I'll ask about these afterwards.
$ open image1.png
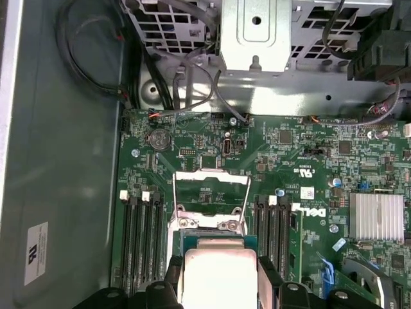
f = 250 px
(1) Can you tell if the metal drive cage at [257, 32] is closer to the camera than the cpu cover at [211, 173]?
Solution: Yep.
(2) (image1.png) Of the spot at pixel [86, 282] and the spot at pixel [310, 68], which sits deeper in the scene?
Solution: spot at pixel [310, 68]
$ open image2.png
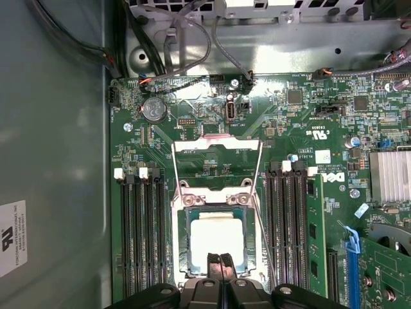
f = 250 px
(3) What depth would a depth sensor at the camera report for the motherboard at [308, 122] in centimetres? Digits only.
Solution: 22.1
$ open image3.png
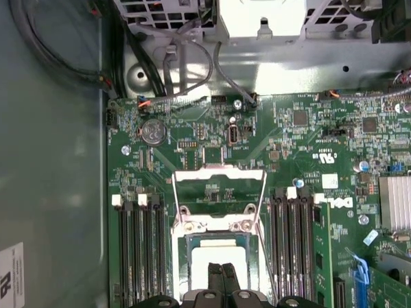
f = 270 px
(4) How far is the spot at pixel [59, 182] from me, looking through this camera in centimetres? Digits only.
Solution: 16.1
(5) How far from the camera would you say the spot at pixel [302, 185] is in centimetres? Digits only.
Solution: 21.6
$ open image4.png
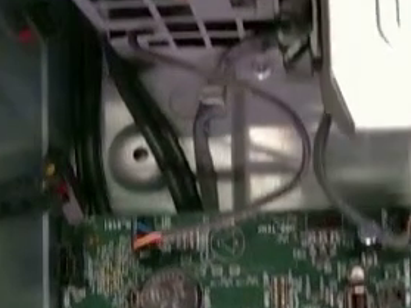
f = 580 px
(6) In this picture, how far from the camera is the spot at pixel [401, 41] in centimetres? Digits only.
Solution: 12.8
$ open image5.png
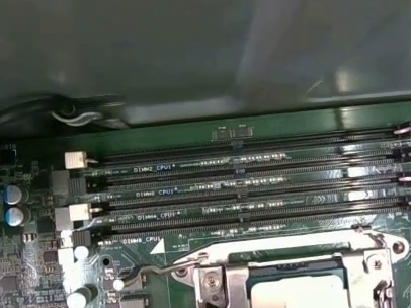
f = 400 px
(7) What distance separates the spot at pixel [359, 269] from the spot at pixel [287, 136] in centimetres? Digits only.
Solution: 6.3
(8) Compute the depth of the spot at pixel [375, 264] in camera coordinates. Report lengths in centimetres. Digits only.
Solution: 16.4
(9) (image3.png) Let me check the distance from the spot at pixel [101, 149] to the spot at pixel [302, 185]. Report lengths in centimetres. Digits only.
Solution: 16.5
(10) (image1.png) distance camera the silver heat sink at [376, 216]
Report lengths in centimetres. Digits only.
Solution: 23.0
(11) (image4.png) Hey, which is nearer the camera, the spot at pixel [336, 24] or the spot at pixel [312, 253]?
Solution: spot at pixel [336, 24]
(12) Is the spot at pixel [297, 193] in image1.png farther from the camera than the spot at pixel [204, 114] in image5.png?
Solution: Yep.
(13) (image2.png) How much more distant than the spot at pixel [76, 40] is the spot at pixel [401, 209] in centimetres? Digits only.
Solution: 6.0
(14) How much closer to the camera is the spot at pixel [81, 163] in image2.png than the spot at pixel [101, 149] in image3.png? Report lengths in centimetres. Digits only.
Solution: 4.2
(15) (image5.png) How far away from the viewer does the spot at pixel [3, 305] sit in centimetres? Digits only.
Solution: 16.8
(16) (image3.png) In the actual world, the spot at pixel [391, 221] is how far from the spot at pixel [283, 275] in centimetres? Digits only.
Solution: 9.5
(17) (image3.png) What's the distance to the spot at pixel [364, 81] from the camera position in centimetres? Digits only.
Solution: 24.3
